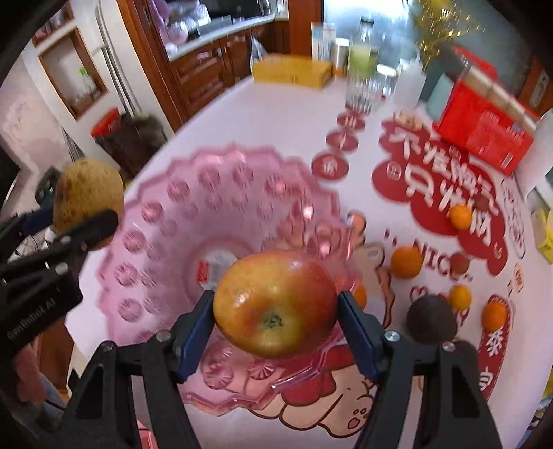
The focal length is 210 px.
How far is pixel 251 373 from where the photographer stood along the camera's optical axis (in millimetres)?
157

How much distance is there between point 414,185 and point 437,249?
0.110 metres

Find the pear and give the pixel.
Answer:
(88,197)

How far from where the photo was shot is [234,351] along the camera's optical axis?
0.188 meters

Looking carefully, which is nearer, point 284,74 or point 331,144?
point 331,144

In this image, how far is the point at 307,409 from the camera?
0.175m

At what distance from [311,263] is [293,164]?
0.143 meters

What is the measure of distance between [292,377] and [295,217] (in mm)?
158

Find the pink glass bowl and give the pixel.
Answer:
(166,193)

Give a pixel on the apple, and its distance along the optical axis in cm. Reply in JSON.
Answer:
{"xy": [275, 304], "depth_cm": 9.4}

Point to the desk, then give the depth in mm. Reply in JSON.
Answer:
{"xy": [270, 114], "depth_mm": 366}

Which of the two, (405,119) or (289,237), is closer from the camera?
(289,237)

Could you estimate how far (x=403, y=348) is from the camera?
2.57 inches

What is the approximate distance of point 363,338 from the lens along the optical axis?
76 millimetres

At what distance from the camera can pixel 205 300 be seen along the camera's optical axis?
0.104 meters

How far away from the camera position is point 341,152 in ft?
1.021

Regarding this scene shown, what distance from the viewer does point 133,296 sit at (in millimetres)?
198

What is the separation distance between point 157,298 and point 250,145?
0.895ft

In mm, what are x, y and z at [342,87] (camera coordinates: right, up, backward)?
(162, 375, -410)

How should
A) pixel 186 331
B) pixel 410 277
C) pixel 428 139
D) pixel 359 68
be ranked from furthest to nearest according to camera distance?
pixel 359 68
pixel 428 139
pixel 410 277
pixel 186 331

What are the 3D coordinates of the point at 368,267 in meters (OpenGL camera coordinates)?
(0.110, -0.036, -0.236)

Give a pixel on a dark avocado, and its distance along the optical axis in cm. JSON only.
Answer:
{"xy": [432, 321], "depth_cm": 15.6}
